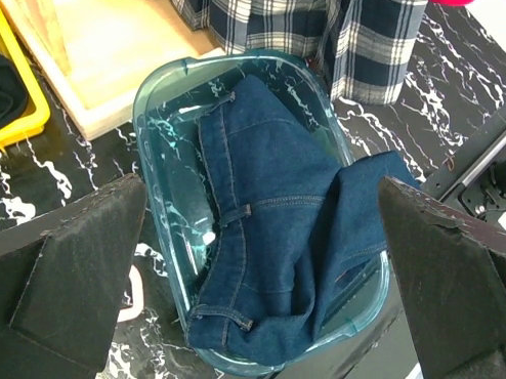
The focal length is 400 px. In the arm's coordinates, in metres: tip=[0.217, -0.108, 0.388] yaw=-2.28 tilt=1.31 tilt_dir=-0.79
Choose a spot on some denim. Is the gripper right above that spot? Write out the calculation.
Denim: pixel (301, 225)
Spot straight below the gripper: (183, 274)
Offset right in the image ≈ 0.112 m
Offset up in the image ≈ 0.046 m
Image right, in the arm's axes = (cos(yaw), sin(yaw)) = (cos(-2.28), sin(-2.28)) = (-0.651, -0.759)
Image up, in the arm's axes = (-sin(yaw), cos(yaw)) = (0.759, -0.651)
Move = offset right * image right + offset up * image up = 0.112 * (-0.651, -0.759) + 0.046 * (0.759, -0.651) = (-0.038, -0.115) m
Target = tip + move = (0.217, -0.108) + (-0.038, -0.115) = (0.179, -0.223) m
Length of the move = sqrt((-0.038)^2 + (-0.115)^2) = 0.121 m
Lined up (within 0.02 m)? 0.121 >= 0.02, so no
